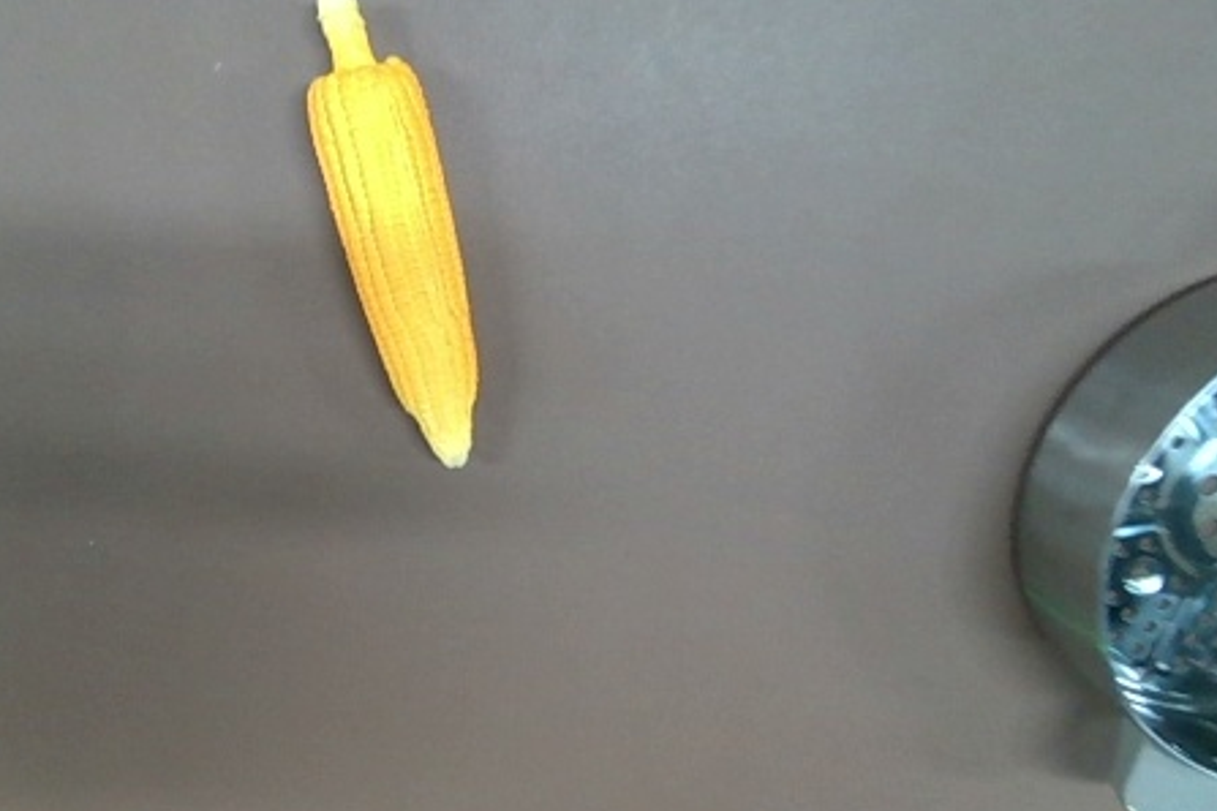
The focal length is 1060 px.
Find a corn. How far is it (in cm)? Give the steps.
Location: (374, 137)
Opposite edges: (344, 241), (449, 215)
Size in the image = sqrt((449 - 344)^2 + (241 - 215)^2) = 108 px
Real size ≈ 4.7 cm
Depth = focal length * real size / size in the image = 1060 * 4.7 / 108 = 46.1 cm
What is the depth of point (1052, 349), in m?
0.50
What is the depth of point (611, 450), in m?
0.52
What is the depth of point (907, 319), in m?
0.49
